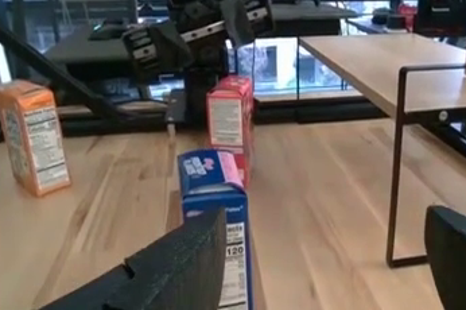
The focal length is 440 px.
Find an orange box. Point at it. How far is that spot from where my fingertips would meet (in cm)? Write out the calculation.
Where the fingertips would meet: pixel (332, 222), depth ≈ 10.9 cm
Orange box: pixel (26, 105), depth ≈ 48.2 cm
Ahead = object depth - fingertip depth = 48.2 - 10.9 = 37.3 cm
Right of the fingertips ≈ -30.4 cm
Down from the fingertips ≈ -6.5 cm
Distance = sqrt(ahead^2 + right^2 + down^2) = sqrt(37.3^2 + (-30.4)^2 + (-6.5)^2) = 48.6 cm
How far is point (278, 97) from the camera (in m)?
0.860
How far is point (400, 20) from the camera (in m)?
2.428
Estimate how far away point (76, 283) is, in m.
0.378
